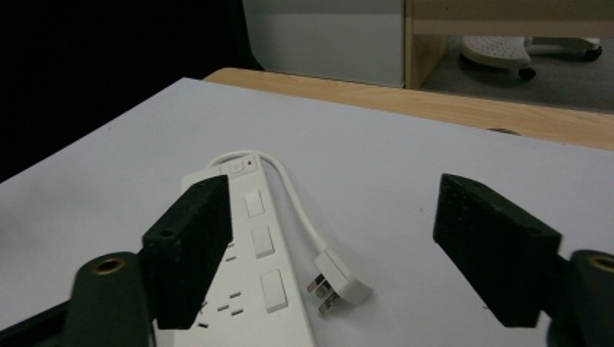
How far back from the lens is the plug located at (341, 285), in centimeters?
19.7 centimeters
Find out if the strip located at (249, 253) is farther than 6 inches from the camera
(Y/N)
Y
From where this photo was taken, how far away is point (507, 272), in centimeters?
7.3 centimeters
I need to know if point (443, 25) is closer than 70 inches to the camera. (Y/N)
Y
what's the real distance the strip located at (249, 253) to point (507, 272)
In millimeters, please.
191 millimeters
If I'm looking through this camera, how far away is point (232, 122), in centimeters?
44.8 centimeters
